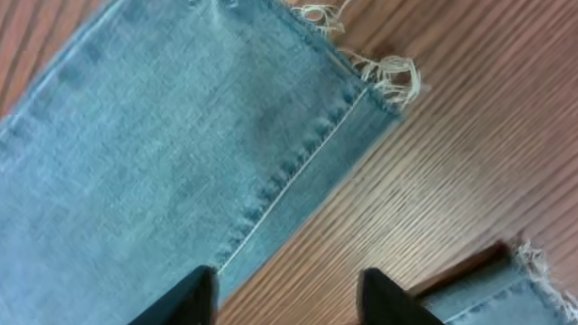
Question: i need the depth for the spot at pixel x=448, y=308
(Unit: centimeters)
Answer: 20.6 centimeters.

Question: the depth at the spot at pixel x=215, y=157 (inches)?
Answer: 6.5 inches.

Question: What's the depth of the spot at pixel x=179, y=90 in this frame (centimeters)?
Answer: 15.3 centimeters.

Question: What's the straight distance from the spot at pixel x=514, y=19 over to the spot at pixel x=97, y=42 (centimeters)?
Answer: 18.6 centimeters.

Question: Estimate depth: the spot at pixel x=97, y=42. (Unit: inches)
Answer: 5.7 inches.

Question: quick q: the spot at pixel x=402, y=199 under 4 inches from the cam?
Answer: No.

